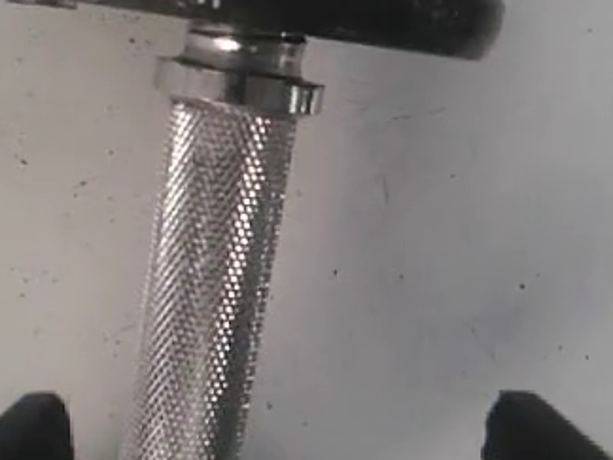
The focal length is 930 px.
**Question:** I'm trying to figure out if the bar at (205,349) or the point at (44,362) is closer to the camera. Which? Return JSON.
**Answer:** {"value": "bar at (205,349)"}

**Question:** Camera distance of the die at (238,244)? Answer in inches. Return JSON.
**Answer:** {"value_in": null}

